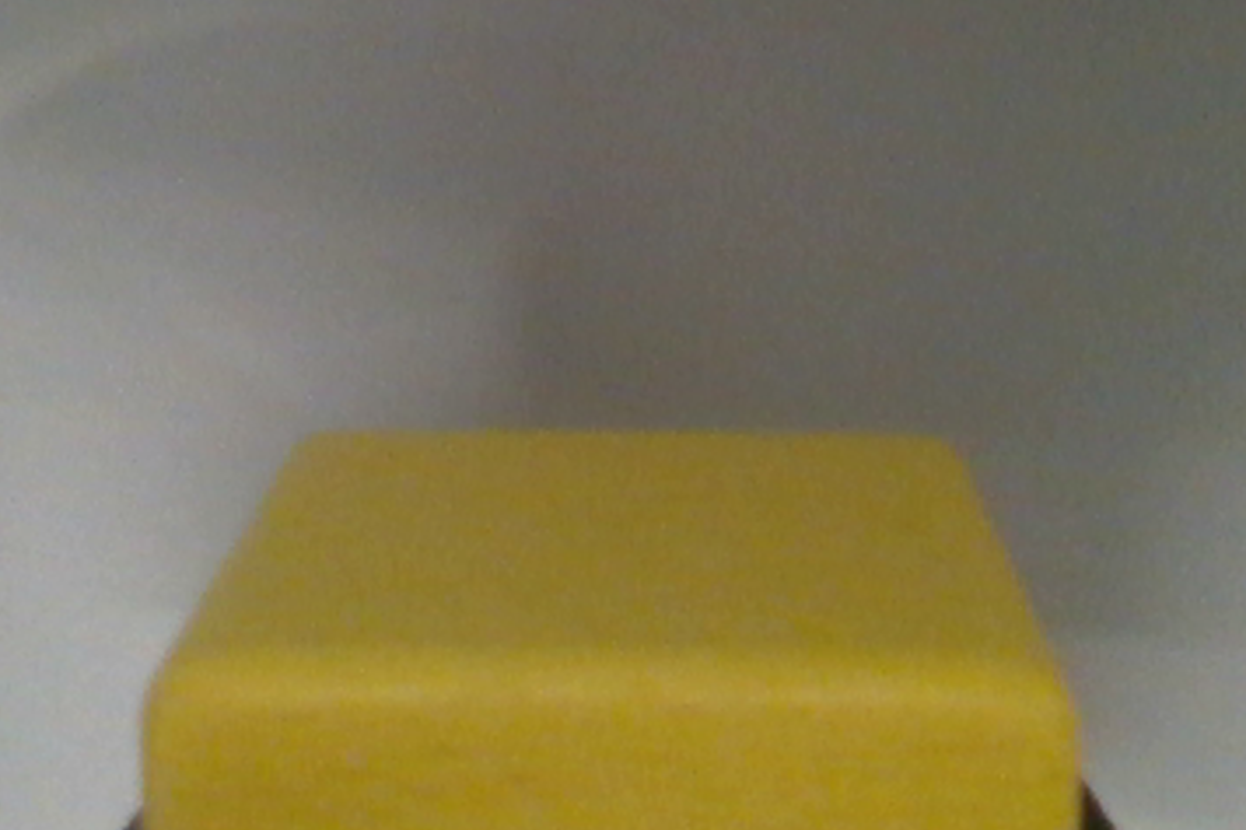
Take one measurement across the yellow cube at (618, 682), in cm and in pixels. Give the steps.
True size ~ 4.3 cm
Edge pixels: (159, 682), (1058, 682)
Size in the image = 1058 - 159 = 899 px
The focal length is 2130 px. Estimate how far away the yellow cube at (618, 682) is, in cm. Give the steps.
Distance from the camera = focal length * true size / size in the image = 2130 * 4.3 / 899 = 10.2 cm
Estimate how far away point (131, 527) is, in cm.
16.5
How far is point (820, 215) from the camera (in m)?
0.159
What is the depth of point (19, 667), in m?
0.166
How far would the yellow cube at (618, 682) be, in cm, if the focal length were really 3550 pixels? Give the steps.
Distance from the camera = focal length * true size / size in the image = 3550 * 4.3 / 899 = 17.0 cm
